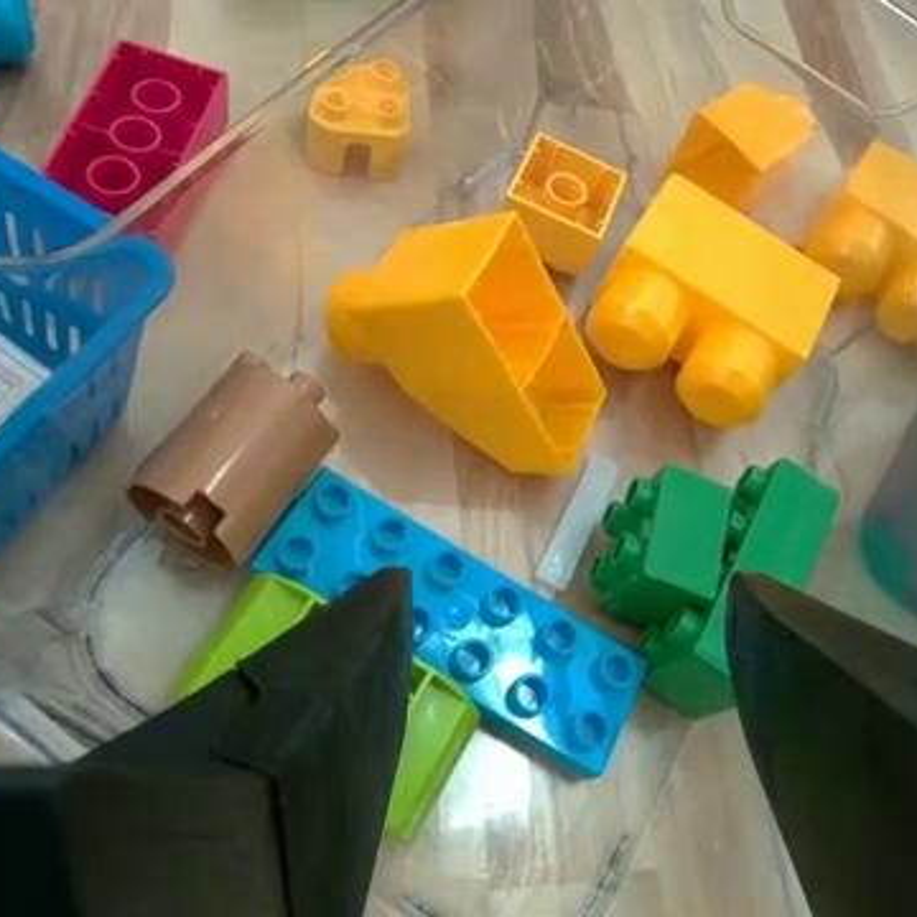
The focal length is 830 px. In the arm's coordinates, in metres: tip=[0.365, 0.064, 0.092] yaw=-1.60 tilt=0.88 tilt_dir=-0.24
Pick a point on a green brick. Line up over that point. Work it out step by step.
Green brick: at (699, 561)
Spot straight below the gripper: (446, 726)
Error right in the picture ≈ 0.059 m
Error up in the picture ≈ 0.040 m
Picture right, in the arm's axes = (cos(yaw), sin(yaw)) = (cos(-1.60), sin(-1.60)) = (-0.029, -1.000)
Picture up, in the arm's axes = (-sin(yaw), cos(yaw)) = (1.000, -0.029)
Move = error right × picture right + error up × picture up = 0.059 × (-0.029, -1.000) + 0.040 × (1.000, -0.029) = (0.038, -0.060) m
Goal = tip + move = (0.365, 0.064) + (0.038, -0.060) = (0.403, 0.004) m
Length of the move = √(0.038² + (-0.060)²) = 0.071 m
Lined up already (within 0.02 m)? 0.071 ≥ 0.02, so no
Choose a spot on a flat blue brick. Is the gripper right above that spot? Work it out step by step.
Flat blue brick: at (447, 625)
Spot straight below the gripper: (446, 726)
Error right in the picture ≈ 0.000 m
Error up in the picture ≈ 0.025 m
Picture right, in the arm's axes = (cos(yaw), sin(yaw)) = (cos(-1.60), sin(-1.60)) = (-0.029, -1.000)
Picture up, in the arm's axes = (-sin(yaw), cos(yaw)) = (1.000, -0.029)
Move = error right × picture right + error up × picture up = 0.000 × (-0.029, -1.000) + 0.025 × (1.000, -0.029) = (0.025, -0.001) m
Goal = tip + move = (0.365, 0.064) + (0.025, -0.001) = (0.390, 0.063) m
Length of the move = √(0.025² + (-0.001)²) = 0.025 m
Lined up (within 0.02 m)? 0.025 ≥ 0.02, so no
